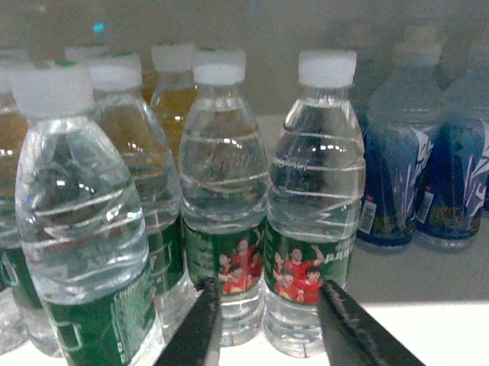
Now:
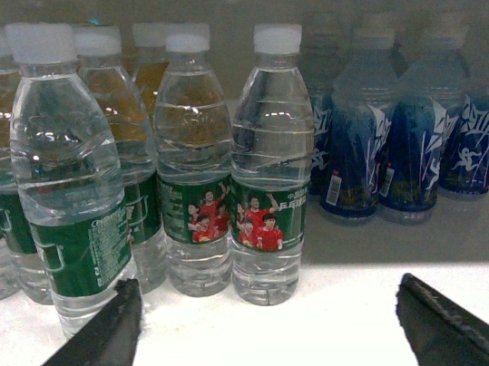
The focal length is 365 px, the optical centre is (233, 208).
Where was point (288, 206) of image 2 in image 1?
[336, 257]
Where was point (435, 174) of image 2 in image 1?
[481, 200]
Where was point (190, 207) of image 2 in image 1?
[222, 257]
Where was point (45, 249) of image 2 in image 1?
[60, 327]
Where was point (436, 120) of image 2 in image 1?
[486, 143]
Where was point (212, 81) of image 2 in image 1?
[247, 116]
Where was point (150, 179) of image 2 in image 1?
[173, 224]
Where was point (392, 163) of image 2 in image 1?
[431, 187]
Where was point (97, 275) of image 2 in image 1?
[120, 351]
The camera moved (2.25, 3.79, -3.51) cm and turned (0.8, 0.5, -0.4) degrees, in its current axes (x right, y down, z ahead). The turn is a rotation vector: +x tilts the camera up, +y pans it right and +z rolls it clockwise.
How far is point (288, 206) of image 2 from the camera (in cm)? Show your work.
Match in image 1: (336, 257)
Lens distortion: small
Without the rotation = (336, 257) rotated by (-0.8, -0.5, 0.4) degrees = (332, 263)
Shift in y = 263 - 206 = 57 px
Pixels from centre = 263 - 208 = 55 px
Depth = (focal length × move down - pixels from centre × move ahead) / shift = (365 × 3.79 - 55 × (-3.51)) / 57 = (1383.35 - (-193.05)) / 57 = 1576.4 / 57 = 27.7 cm
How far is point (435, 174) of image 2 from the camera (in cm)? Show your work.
Match in image 1: (481, 200)
Lens distortion: small
Without the rotation = (481, 200) rotated by (-0.8, -0.5, 0.4) degrees = (476, 207)
Shift in x = 476 - 435 = 41 px
Pixels from centre = 476 - 233 = 243 px
Depth = (focal length × move right - pixels from centre × move ahead) / shift = (365 × 2.25 - 243 × (-3.51)) / 41 = (821.25 - (-852.93)) / 41 = 1674.18 / 41 = 40.8 cm
